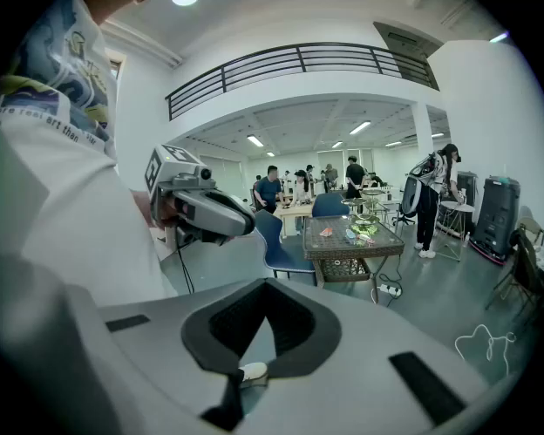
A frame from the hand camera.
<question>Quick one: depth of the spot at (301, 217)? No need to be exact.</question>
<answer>3.1 metres.</answer>
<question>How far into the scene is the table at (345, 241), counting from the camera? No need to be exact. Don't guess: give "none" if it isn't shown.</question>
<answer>0.8 metres.</answer>
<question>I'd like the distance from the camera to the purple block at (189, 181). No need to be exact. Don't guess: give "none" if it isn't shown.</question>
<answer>none</answer>
